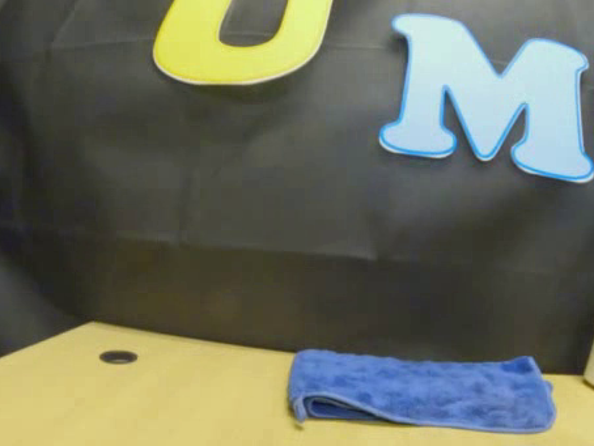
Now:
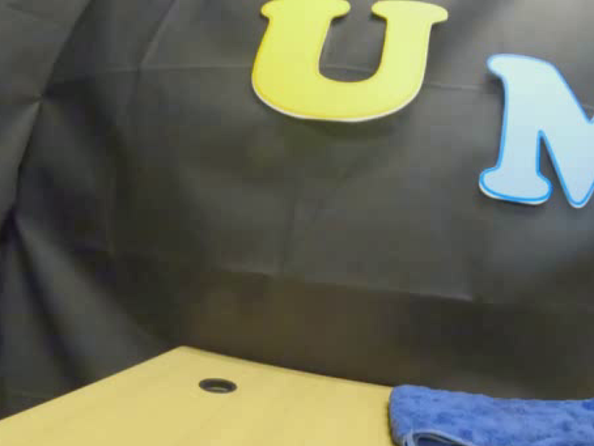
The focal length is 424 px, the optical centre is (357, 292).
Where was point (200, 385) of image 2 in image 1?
[101, 357]
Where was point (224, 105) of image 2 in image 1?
[127, 78]
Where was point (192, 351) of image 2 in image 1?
[99, 325]
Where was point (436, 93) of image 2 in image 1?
[338, 54]
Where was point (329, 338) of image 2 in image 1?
[229, 305]
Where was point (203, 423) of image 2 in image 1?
[102, 395]
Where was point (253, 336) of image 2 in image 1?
[156, 308]
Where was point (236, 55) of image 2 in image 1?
[141, 29]
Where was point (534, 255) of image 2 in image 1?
[439, 211]
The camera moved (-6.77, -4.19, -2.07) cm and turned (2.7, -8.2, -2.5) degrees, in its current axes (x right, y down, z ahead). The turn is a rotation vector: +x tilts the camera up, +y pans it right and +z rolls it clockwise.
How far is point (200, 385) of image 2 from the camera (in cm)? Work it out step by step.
In image 1: (101, 357)
Lens distortion: too large to triangulate
Estimated depth ~ 62.1 cm
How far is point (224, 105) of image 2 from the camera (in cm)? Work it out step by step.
In image 1: (127, 78)
Lens distortion: too large to triangulate
Estimated depth ~ 68.5 cm
